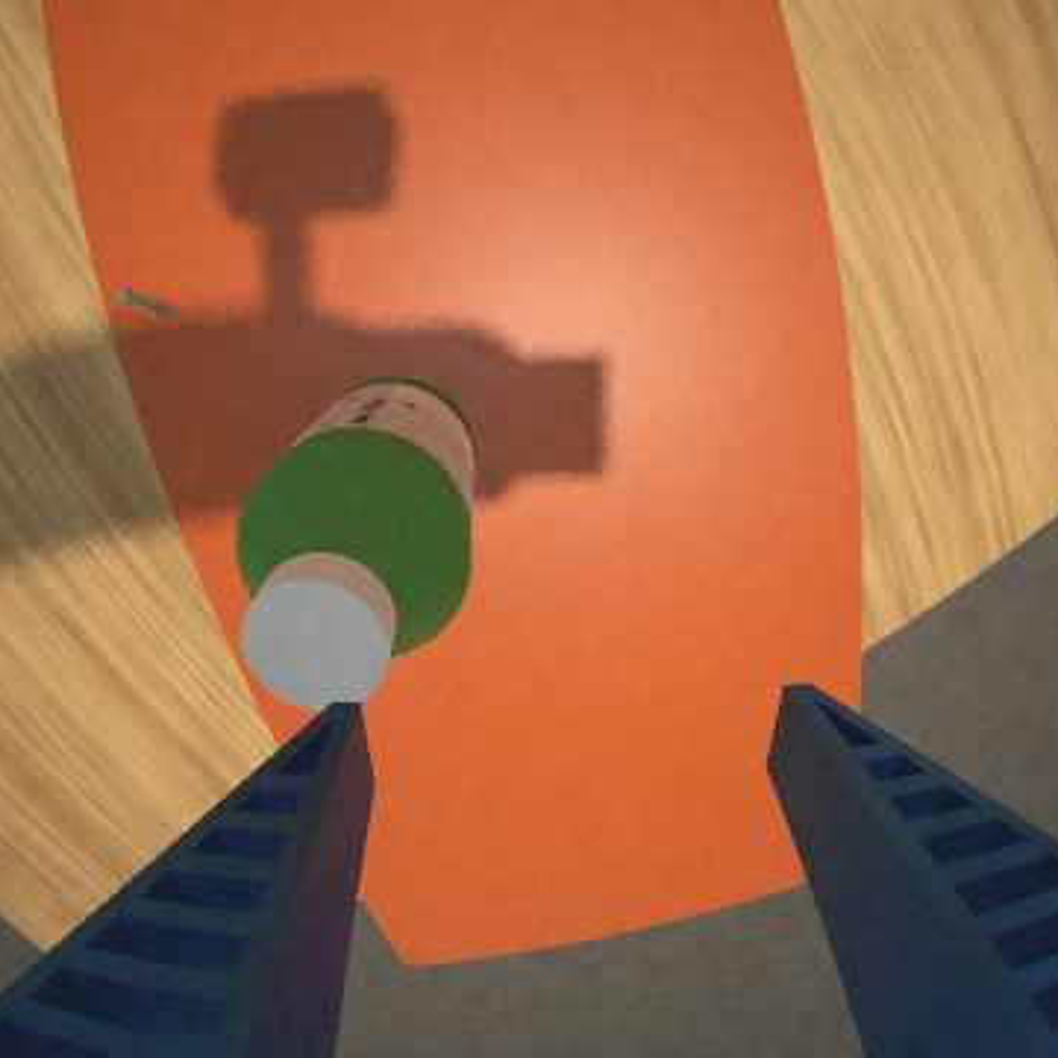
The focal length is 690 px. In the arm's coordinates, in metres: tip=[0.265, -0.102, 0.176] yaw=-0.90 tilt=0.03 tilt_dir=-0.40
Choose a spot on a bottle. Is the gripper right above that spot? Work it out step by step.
Bottle: pixel (354, 533)
Going straight down, the gripper lands at: (519, 458)
Offset right in the picture ≈ -0.042 m
Offset up in the picture ≈ 0.018 m (measured parallel to the ground, though from here the point appears below the landing spot)
Picture right, in the arm's axes = (cos(yaw), sin(yaw)) = (cos(-0.90), sin(-0.90)) = (0.622, -0.783)
Picture up, in the arm's axes = (-sin(yaw), cos(yaw)) = (0.783, 0.622)
Move = offset right × picture right + offset up × picture up = -0.042 × (0.622, -0.783) + 0.018 × (0.783, 0.622) = (-0.012, 0.044) m
Target = tip + move = (0.265, -0.102) + (-0.012, 0.044) = (0.253, -0.058) m
Length of the move = √((-0.012)² + 0.044²) = 0.046 m
Lined up (within 0.02 m)? 0.046 ≥ 0.02, so no
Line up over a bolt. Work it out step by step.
Bolt: pixel (142, 301)
Going straight down, the gripper lands at: (519, 458)
Offset right in the picture ≈ -0.143 m
Offset up in the picture ≈ 0.072 m
Picture right, in the arm's axes = (cos(yaw), sin(yaw)) = (cos(-0.90), sin(-0.90)) = (0.622, -0.783)
Picture up, in the arm's axes = (-sin(yaw), cos(yaw)) = (0.783, 0.622)
Move = offset right × picture right + offset up × picture up = -0.143 × (0.622, -0.783) + 0.072 × (0.783, 0.622) = (-0.033, 0.157) m
Target = tip + move = (0.265, -0.102) + (-0.033, 0.157) = (0.232, 0.055) m
Length of the move = √((-0.033)² + 0.157²) = 0.160 m
Already lined up (within 0.02 m)? 0.160 ≥ 0.02, so no
